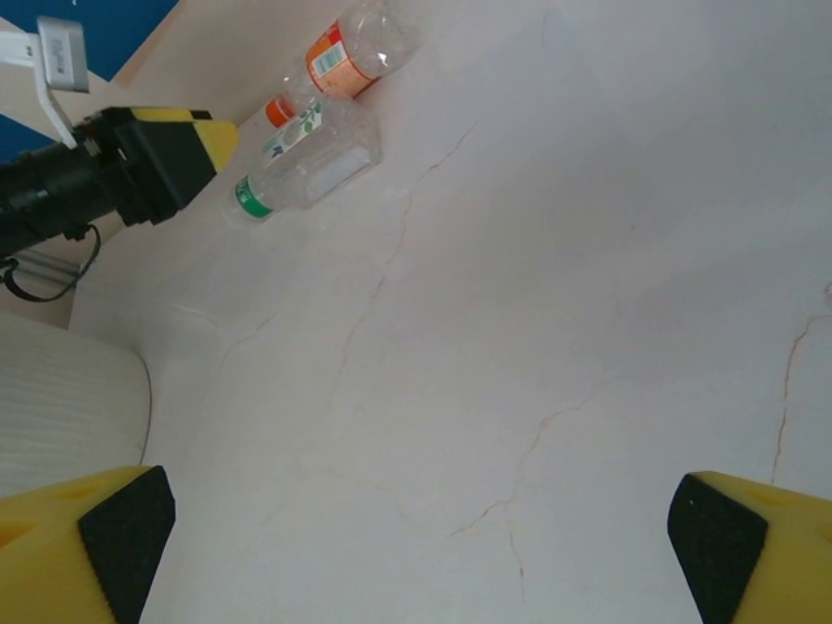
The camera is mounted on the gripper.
left shift needed to align gripper with the bottle located at column 371, row 39?
a) Yes
b) No
a) Yes
The bottle located at column 371, row 39: still ahead of the fingertips after they advance 700 mm in the direction they face?
a) No
b) Yes
a) No
How much should the hand move up or down, in its own frame, to line up with the bottle located at column 371, row 39?
a) down 85 mm
b) up 85 mm
b) up 85 mm
